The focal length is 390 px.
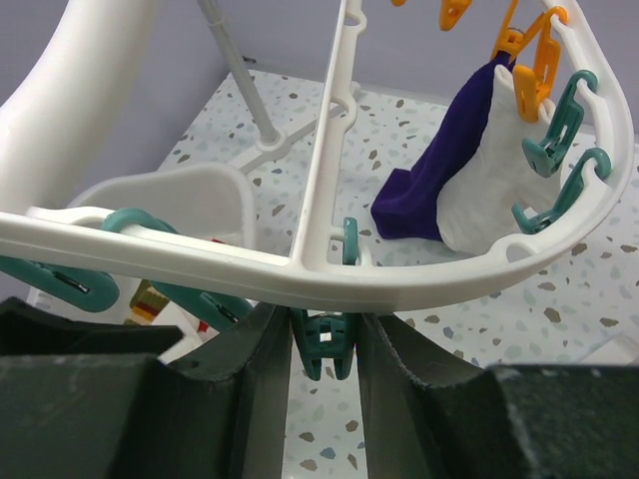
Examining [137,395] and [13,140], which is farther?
[13,140]

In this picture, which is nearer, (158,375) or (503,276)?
(158,375)

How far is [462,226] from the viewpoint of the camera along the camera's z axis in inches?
17.03

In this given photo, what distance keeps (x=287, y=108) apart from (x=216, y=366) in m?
0.731

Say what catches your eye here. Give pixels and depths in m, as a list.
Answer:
- striped sock (150, 299): 0.573 m
- teal clip (325, 344): 0.132 m
- white sock (489, 195): 0.361 m

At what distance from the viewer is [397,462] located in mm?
70

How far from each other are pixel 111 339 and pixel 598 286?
54.5cm

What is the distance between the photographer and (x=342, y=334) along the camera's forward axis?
131mm

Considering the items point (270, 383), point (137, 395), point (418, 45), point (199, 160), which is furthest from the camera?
point (199, 160)

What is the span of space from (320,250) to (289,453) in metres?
0.453

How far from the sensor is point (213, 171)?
51.3cm

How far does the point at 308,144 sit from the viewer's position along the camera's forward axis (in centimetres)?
69.3

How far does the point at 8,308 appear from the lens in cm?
26.7

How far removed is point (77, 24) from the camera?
126 millimetres

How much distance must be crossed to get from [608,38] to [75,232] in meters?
0.650

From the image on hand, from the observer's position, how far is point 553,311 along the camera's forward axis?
49.0cm

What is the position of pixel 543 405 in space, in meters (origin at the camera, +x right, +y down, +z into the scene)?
(0.017, 0.013, 0.031)

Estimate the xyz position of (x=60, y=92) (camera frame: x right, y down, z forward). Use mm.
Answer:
(-83, -48, 121)
